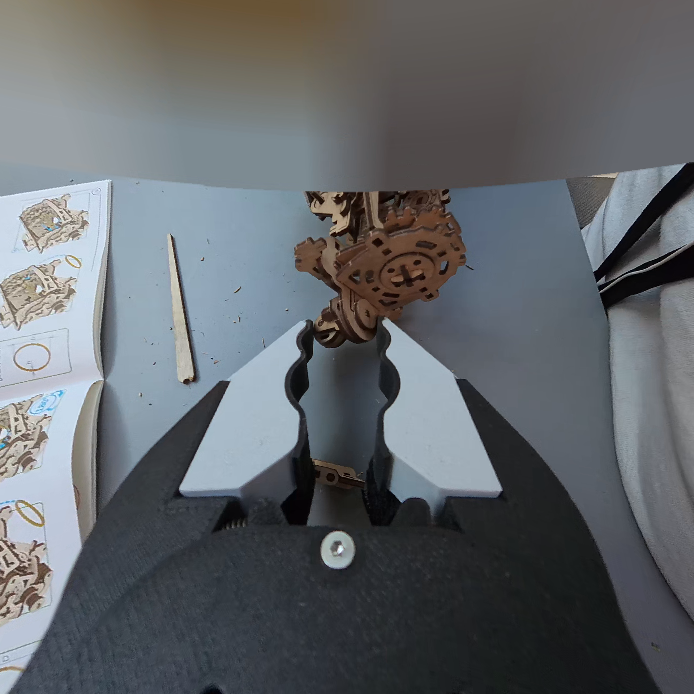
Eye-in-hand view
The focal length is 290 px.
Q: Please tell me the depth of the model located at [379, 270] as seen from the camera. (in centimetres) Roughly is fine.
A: Somewhere near 12 centimetres.
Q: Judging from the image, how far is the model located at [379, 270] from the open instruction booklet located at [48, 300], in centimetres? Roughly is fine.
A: Just about 20 centimetres.
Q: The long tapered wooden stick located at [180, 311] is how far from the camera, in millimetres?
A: 174 millimetres from the camera.
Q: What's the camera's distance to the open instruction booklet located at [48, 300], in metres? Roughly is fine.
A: 0.17 metres, roughly.
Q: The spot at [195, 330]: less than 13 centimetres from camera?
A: no
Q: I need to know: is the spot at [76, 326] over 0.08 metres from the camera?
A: yes
